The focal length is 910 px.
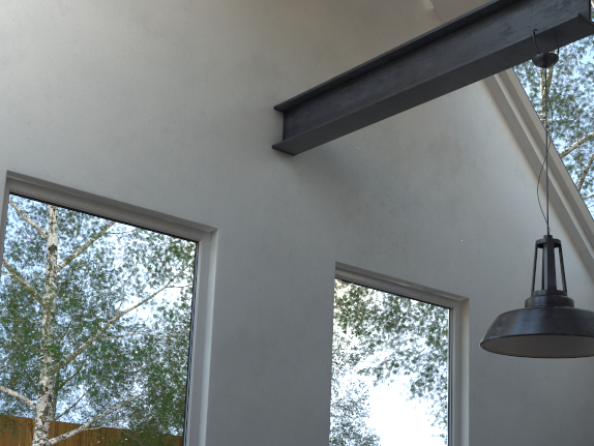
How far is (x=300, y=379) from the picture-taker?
408 centimetres

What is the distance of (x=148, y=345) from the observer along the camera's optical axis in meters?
3.70

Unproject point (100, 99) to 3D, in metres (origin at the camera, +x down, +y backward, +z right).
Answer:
(-0.50, -3.70, -0.79)

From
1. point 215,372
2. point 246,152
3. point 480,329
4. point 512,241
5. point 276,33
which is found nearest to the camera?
point 215,372

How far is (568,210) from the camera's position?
222 inches

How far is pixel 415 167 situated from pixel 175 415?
197 centimetres

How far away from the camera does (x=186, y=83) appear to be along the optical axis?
4.01 meters

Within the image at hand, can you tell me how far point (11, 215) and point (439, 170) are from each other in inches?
97.0

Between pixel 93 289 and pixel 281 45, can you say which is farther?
pixel 281 45

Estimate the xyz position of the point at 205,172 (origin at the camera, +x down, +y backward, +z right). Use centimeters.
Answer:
(-22, -397, -40)

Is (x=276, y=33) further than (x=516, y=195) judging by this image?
No

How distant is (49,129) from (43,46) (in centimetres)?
34

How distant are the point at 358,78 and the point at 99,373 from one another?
1.67m

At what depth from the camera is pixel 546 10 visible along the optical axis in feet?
10.8

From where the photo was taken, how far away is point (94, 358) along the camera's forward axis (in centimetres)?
352

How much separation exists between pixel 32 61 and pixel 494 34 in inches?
68.4

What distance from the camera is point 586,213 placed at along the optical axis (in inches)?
223

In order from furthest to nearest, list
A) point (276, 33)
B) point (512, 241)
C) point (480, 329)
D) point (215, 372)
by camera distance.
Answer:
point (512, 241), point (480, 329), point (276, 33), point (215, 372)

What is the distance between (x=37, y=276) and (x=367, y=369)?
178 cm

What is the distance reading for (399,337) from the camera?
4672 millimetres

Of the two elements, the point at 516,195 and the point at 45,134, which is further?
the point at 516,195

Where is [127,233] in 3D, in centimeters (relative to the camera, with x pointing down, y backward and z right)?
(4, -375, -71)

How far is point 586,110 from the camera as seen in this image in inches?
210
